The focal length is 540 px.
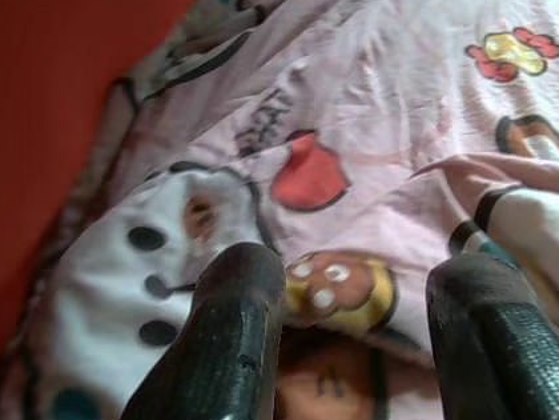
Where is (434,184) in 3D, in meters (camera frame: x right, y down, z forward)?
(0.108, -0.017, 0.370)

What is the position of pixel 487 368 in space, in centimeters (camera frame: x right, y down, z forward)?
(2.6, 2.0, 6.3)

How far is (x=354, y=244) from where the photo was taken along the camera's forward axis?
13.09 inches

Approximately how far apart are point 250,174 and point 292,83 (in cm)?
9.3

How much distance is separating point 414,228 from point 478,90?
0.690 ft

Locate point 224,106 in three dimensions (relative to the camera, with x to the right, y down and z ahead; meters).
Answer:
(-0.045, -0.083, 0.444)

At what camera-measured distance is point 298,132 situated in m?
0.41

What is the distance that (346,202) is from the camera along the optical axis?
0.38 meters

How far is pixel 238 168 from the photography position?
0.38 m

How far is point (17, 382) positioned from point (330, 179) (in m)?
0.24

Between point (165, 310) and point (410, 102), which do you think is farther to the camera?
point (410, 102)

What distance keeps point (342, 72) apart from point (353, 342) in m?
0.23

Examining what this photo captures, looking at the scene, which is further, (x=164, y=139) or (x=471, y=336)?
(x=164, y=139)

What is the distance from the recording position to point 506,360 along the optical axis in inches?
2.39

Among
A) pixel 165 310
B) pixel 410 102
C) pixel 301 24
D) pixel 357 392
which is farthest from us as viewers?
pixel 301 24

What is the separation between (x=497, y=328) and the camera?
0.07 meters

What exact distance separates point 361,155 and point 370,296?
14.8cm

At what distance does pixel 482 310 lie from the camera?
0.07m

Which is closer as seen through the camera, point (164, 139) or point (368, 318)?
point (368, 318)

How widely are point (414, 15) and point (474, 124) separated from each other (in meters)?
0.13

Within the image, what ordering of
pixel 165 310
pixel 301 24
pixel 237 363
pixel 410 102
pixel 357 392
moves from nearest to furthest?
pixel 237 363, pixel 357 392, pixel 165 310, pixel 410 102, pixel 301 24

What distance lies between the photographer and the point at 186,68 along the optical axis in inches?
20.34

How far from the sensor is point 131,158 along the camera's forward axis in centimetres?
45.9
